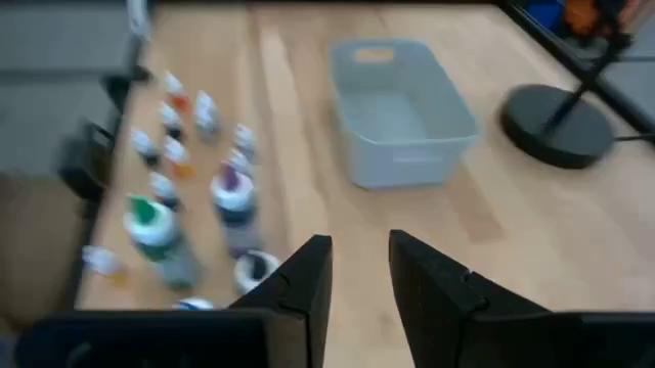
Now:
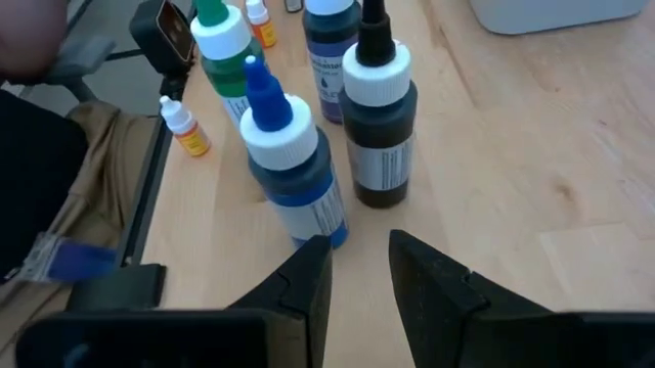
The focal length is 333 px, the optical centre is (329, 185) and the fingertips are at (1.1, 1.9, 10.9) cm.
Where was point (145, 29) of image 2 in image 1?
[72, 168]
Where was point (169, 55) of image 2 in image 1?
[91, 185]
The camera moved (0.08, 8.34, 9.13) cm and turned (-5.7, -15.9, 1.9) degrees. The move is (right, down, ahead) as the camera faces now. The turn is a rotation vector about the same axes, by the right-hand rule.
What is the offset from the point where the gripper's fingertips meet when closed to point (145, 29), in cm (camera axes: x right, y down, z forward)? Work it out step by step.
Same point in image 1: (72, 168)
Lens distortion: small
Corrected for the turn = (72, 168) rotated by (5.7, 15.9, -1.9) degrees = (194, 145)
Parallax in y = 145 - 29 = 116 px
Pixels from centre = 145 - 185 = -40 px
Depth = (focal length * move down - pixels from centre * move ahead) / parallax = (333 * 8.34 - (-40) * 9.13) / 116 = (2777.22 - (-365.2)) / 116 = 3142.42 / 116 = 27.1 cm
Right of the camera: about -15.1 cm
Down from the camera: about -12.9 cm
Offset = (right, down, depth) - fingertips = (-15.1, -12.9, 27.1) - (1.1, 1.9, 10.9) = (-16.2, -14.8, 16.2) cm
If I closed now, would that point be between the fingertips? no
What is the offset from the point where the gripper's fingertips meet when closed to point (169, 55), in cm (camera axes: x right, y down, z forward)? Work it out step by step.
Same point in image 1: (91, 185)
Lens distortion: small
Corrected for the turn = (91, 185) rotated by (5.7, 15.9, -1.9) degrees = (209, 159)
Parallax in y = 159 - 55 = 104 px
Pixels from centre = 159 - 185 = -26 px
Depth = (focal length * move down - pixels from centre * move ahead) / parallax = (333 * 8.34 - (-26) * 9.13) / 104 = (2777.22 - (-237.38)) / 104 = 3014.6 / 104 = 29.0 cm
Right of the camera = (x - centre x) * depth / focal length = (169 - 329) * 29.0 / 333 = -13.9 cm
Down from the camera = (y - centre y) * depth / focal length = (55 - 185) * 29.0 / 333 = -11.3 cm
Offset = (right, down, depth) - fingertips = (-13.9, -11.3, 29.0) - (1.1, 1.9, 10.9) = (-15.0, -13.2, 18.1) cm
If I closed now, would that point be between the fingertips? no
